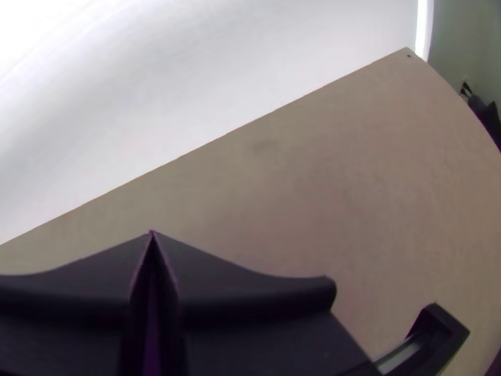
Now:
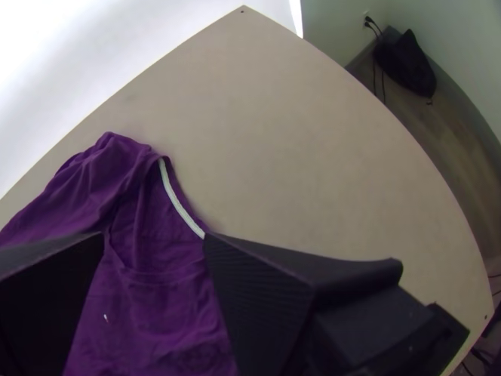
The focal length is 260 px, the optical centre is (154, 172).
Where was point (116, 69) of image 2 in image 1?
[236, 90]
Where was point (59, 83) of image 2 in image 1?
[146, 91]
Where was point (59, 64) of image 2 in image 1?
[154, 60]
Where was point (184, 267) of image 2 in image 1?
out of view
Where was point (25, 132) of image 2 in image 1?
[77, 153]
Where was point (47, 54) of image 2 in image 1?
[139, 39]
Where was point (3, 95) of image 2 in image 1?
[51, 90]
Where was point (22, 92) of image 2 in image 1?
[83, 92]
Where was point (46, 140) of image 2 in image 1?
[106, 169]
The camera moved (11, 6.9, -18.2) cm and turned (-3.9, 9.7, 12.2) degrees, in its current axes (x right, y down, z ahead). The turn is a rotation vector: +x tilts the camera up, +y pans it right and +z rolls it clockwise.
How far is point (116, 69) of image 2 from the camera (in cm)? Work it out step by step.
Match in image 1: (236, 90)
Lens distortion: too large to triangulate
Depth by eye ≈ 52.4 cm
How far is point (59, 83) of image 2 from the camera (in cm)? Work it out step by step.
Match in image 1: (146, 91)
Lens distortion: too large to triangulate
Depth by eye ≈ 48.6 cm
